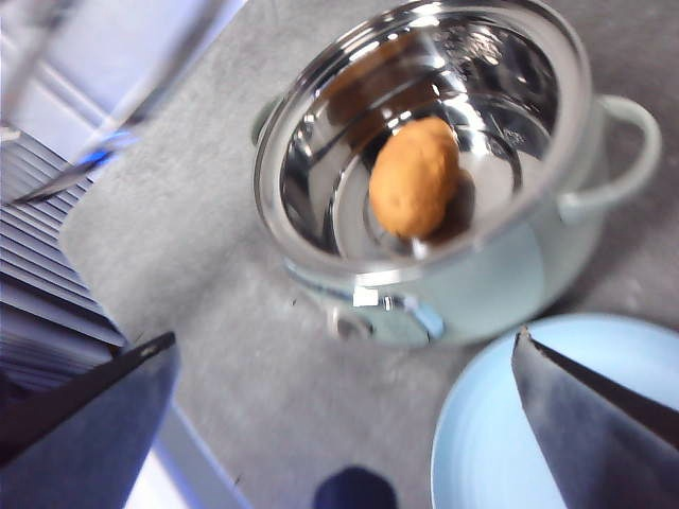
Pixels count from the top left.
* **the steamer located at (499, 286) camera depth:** 29 cm
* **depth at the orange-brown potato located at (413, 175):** 34 cm
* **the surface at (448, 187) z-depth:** 36 cm
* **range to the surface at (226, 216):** 58 cm
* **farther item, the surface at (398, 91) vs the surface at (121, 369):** the surface at (398, 91)
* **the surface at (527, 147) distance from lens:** 39 cm
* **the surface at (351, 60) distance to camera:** 40 cm
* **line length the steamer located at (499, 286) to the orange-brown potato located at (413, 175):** 10 cm
